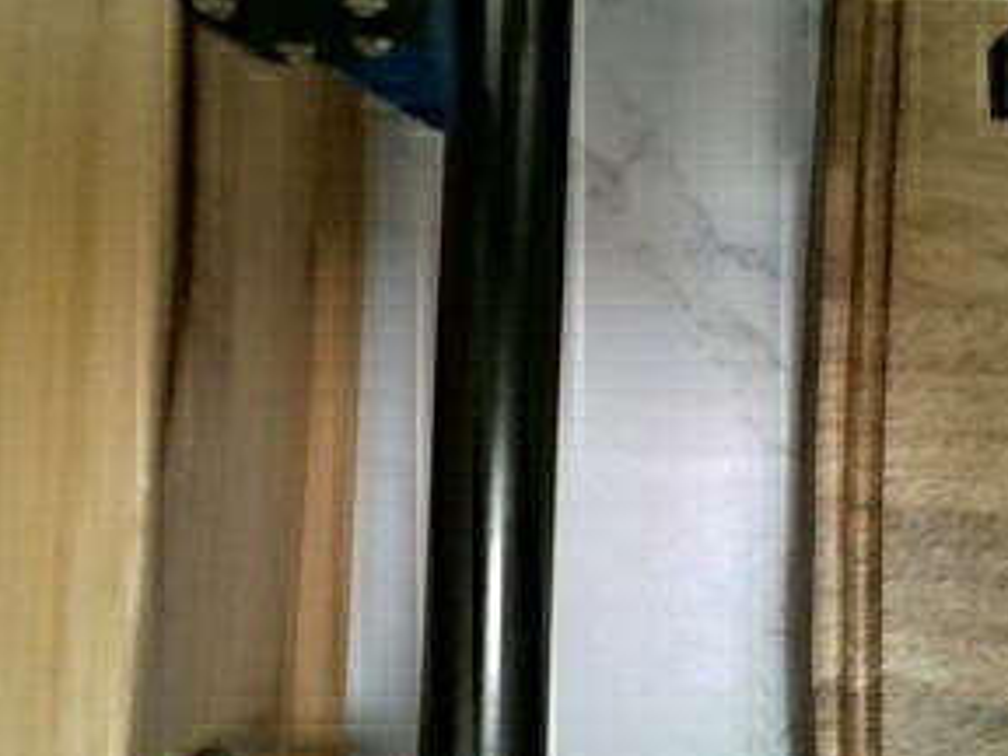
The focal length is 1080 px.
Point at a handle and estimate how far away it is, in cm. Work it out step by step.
Pixel: (498, 432)
Opposite edges: (435, 414), (554, 418)
Apparent size = sqrt((554 - 435)**2 + (418 - 414)**2) = 119 px
Real size ~ 1.9 cm
Distance from the camera = focal length * real size / apparent size = 1080 * 1.9 / 119 = 17.2 cm
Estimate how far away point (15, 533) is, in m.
0.136
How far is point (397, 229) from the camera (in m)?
0.263
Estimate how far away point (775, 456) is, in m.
0.257
